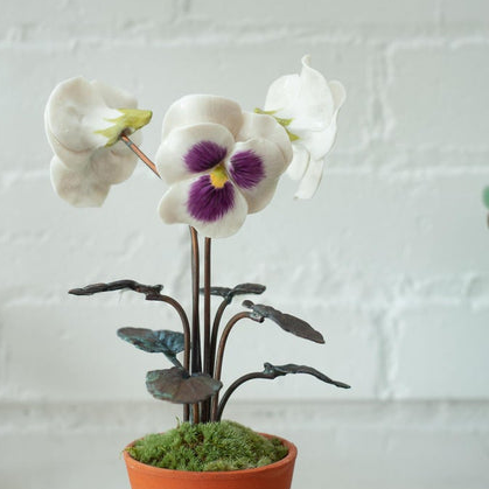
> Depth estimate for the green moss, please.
56.0 centimetres
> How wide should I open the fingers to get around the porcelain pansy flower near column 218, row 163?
5.7 centimetres
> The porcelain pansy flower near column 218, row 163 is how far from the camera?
53.0 centimetres
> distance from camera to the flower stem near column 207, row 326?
58.1 centimetres
